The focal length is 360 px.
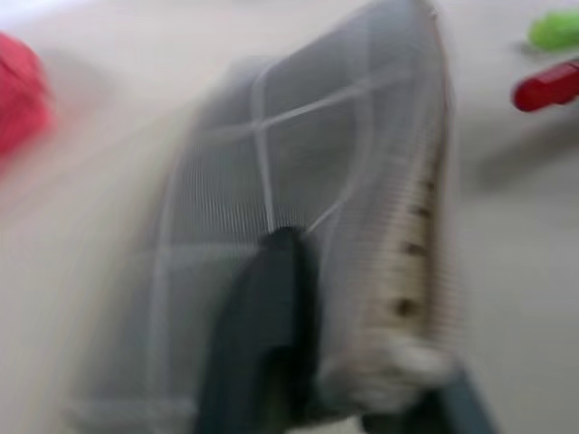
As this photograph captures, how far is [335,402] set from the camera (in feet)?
0.194

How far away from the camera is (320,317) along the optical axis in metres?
0.064

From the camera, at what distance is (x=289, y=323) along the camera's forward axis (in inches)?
2.42

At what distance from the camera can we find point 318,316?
0.064 metres

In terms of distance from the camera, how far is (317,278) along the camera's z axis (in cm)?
6.7

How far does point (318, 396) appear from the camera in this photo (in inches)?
2.33

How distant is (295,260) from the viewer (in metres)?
0.071

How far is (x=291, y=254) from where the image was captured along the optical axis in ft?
0.238

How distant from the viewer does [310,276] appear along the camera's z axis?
68 millimetres
